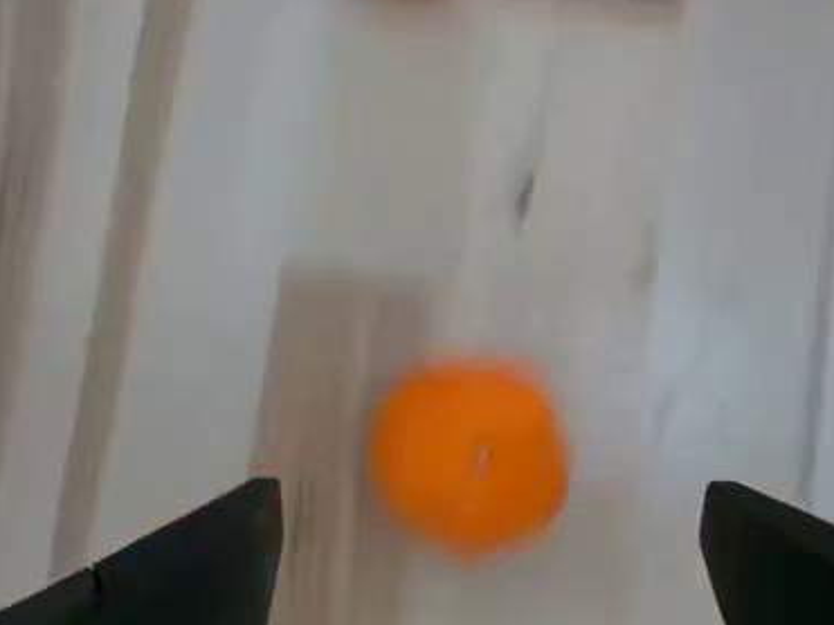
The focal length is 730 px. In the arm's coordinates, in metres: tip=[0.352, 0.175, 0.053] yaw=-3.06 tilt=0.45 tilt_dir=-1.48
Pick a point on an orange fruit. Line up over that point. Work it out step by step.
Orange fruit: at (466, 437)
Going straight down, the gripper lands at: (482, 500)
Gap right in the picture ≈ -0.003 m
Gap up in the picture ≈ 0.012 m
Picture right, in the arm's axes = (cos(yaw), sin(yaw)) = (cos(-3.06), sin(-3.06)) = (-0.997, -0.082)
Picture up, in the arm's axes = (-sin(yaw), cos(yaw)) = (0.082, -0.997)
Move = gap right × picture right + gap up × picture up = -0.003 × (-0.997, -0.082) + 0.012 × (0.082, -0.997) = (0.004, -0.012) m
Goal = tip + move = (0.352, 0.175) + (0.004, -0.012) = (0.356, 0.163) m
Length of the move = √(0.004² + (-0.012)²) = 0.013 m
Lined up before the move (within 0.02 m)? 0.013 < 0.02, so yes
